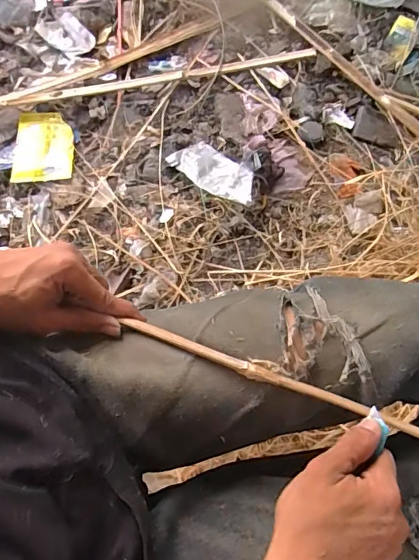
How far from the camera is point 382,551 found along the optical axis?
331 mm

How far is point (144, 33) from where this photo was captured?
34.68 inches

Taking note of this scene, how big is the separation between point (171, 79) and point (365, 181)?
400 millimetres

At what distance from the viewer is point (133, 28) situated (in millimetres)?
874

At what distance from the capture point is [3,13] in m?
0.88

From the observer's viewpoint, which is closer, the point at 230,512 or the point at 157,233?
the point at 230,512

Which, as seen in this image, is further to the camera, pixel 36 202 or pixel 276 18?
pixel 276 18

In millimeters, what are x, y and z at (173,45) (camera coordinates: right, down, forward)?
(-68, -446, 862)

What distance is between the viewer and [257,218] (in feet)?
2.50

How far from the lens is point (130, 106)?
2.745 feet

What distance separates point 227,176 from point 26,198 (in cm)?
34.5

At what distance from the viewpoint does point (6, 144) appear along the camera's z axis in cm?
82.4

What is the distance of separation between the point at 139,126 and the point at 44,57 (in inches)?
9.30

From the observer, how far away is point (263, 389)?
407 millimetres

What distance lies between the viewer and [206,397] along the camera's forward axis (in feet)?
1.31

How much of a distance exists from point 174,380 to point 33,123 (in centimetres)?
64.3

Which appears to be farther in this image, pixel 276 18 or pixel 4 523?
pixel 276 18

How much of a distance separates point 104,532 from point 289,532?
0.14 meters

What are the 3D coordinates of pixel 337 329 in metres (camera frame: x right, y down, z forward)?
(0.114, 0.044, 0.411)

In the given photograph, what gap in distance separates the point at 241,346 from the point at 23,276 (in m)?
0.19

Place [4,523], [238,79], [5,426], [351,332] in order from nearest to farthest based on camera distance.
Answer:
1. [4,523]
2. [5,426]
3. [351,332]
4. [238,79]

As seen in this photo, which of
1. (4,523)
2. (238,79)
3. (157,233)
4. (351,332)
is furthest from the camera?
(238,79)

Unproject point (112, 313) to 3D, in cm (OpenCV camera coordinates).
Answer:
(-8.4, 2.9, 40.3)
